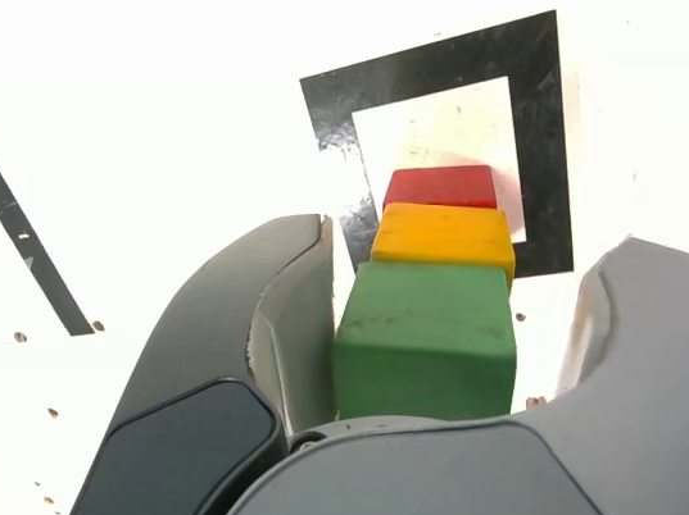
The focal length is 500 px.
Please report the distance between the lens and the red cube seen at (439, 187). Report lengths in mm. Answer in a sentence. The image puts the red cube seen at (439, 187) at a depth of 190mm.
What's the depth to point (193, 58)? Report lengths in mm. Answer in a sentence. Point (193, 58) has a depth from the camera of 209mm.
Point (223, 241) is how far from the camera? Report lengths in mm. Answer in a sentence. The distance between the lens and point (223, 241) is 249mm.
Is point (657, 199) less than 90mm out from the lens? No.
